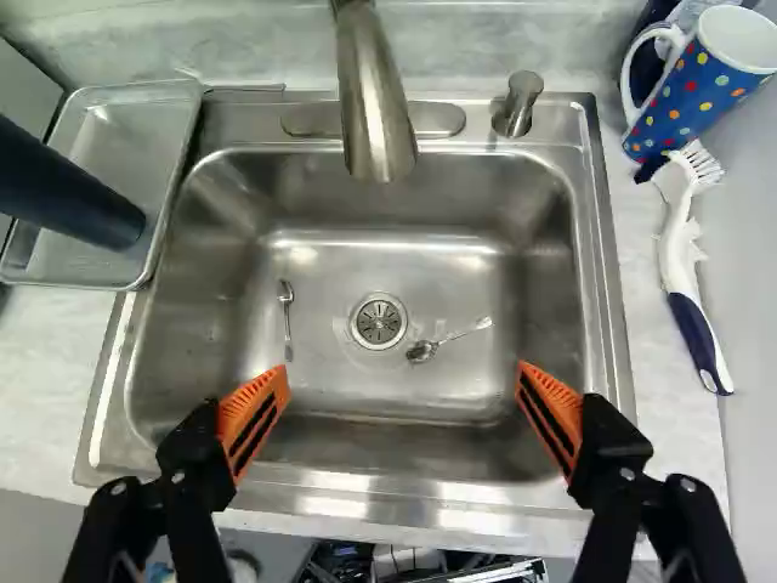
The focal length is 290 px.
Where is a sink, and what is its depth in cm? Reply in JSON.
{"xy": [200, 328], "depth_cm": 43.9}
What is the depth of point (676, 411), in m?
0.307
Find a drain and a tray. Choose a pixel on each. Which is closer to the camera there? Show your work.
Drain: pixel (378, 322), depth ≈ 57.6 cm
Tray: pixel (118, 112), depth ≈ 44.2 cm
Comparison: 44.2 < 57.6
Answer: tray
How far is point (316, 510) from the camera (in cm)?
30.5
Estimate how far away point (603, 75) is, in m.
0.400
